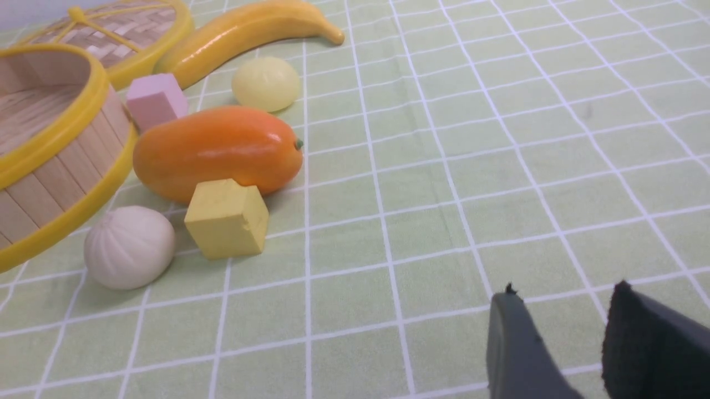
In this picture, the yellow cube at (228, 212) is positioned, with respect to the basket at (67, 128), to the right.
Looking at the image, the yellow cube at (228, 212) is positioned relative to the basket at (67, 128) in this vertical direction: down.
